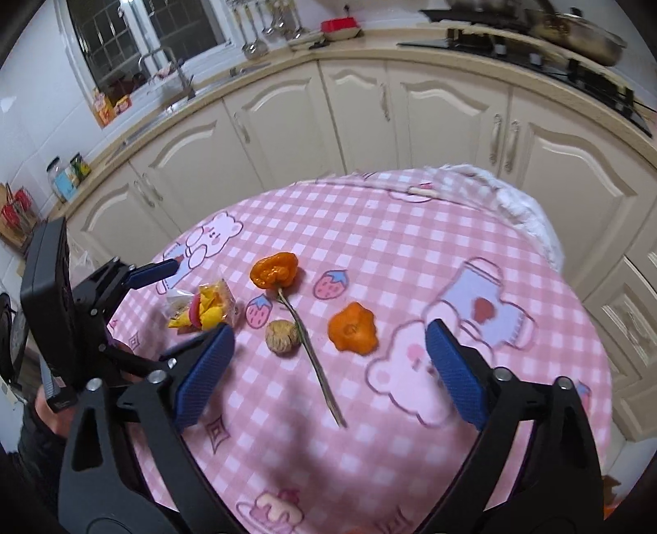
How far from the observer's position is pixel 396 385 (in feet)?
0.484

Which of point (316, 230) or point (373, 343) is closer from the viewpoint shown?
point (373, 343)

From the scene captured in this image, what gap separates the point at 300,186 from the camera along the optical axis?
307 mm

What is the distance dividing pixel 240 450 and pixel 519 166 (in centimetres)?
71.2

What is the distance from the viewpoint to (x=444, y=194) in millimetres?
237

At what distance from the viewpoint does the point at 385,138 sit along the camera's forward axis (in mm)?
862

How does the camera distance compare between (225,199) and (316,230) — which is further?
(225,199)

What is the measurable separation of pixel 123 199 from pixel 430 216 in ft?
3.521

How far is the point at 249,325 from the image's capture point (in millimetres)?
203

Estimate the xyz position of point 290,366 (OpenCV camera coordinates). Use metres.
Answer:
(-0.029, 0.083, 0.173)

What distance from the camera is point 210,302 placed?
0.189 meters

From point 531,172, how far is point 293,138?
3.071ft

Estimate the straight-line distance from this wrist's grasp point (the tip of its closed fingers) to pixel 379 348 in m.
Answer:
0.058

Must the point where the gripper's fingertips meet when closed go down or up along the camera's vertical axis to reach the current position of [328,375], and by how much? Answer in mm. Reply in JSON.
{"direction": "down", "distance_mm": 49}

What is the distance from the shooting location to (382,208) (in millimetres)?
249

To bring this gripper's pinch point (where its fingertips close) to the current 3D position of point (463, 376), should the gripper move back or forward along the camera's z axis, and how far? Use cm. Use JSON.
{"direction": "back", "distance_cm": 5.2}

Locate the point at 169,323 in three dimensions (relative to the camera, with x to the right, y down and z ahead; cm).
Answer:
(-15.6, 6.8, 20.3)

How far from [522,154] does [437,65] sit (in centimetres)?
30.7

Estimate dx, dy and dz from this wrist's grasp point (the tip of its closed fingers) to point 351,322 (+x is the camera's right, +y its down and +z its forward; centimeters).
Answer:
(1.4, 1.1, 4.2)

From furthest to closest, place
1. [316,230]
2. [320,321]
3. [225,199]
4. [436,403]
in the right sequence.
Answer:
[225,199] → [316,230] → [320,321] → [436,403]

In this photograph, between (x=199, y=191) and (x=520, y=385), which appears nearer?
(x=520, y=385)

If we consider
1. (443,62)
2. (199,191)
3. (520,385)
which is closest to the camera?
(520,385)

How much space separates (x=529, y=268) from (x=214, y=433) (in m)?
0.291

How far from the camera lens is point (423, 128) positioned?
677mm

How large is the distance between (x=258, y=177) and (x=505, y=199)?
1.006m

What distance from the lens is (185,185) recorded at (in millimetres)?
886

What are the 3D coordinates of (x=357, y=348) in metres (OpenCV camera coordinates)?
(0.018, 0.065, 0.165)
